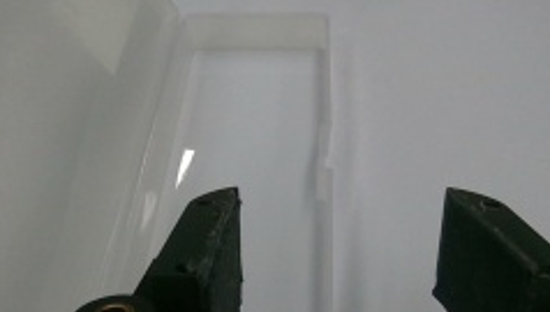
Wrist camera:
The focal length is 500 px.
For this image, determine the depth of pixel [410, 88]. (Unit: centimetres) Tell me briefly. The distance between the lens and pixel [410, 88] is 24.2 cm.
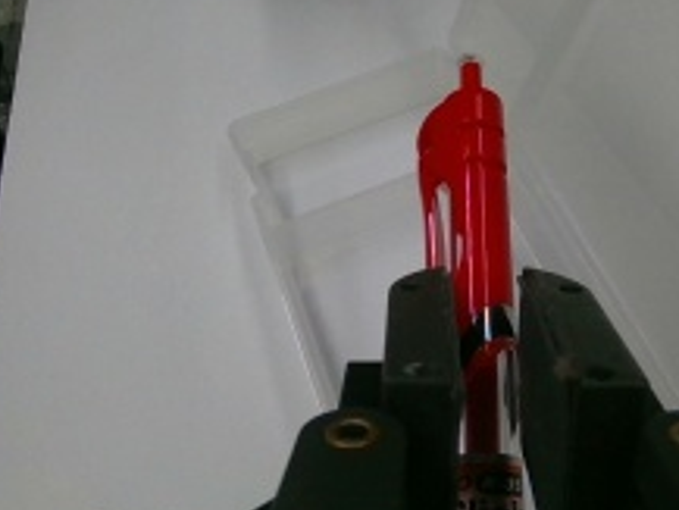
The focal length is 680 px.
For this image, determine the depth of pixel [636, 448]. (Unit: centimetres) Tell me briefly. The distance between the lens and pixel [636, 448] is 6.3 cm.
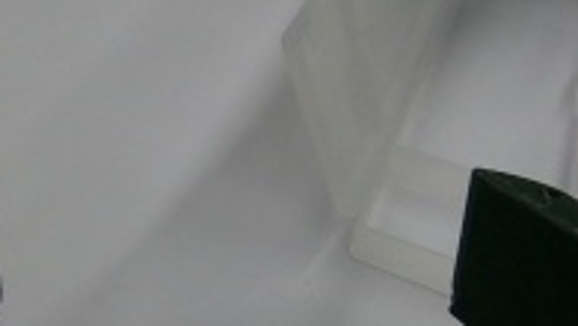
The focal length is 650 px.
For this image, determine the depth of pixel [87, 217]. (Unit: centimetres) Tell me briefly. The distance between the lens and pixel [87, 217] is 23.8 cm.
